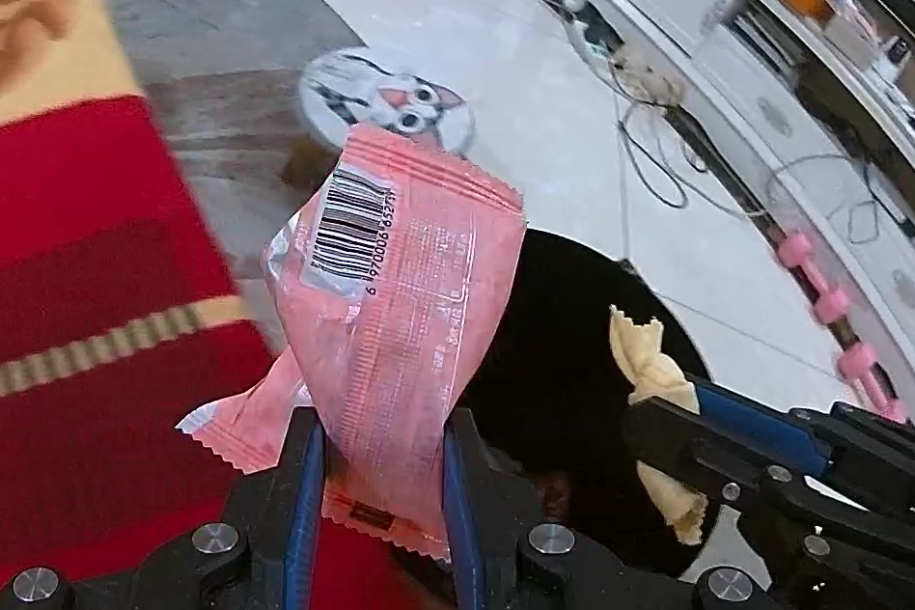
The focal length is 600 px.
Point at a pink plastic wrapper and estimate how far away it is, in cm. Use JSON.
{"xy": [390, 276], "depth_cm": 11.4}
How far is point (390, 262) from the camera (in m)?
0.12
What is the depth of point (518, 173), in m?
1.11
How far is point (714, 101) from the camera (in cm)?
130.7
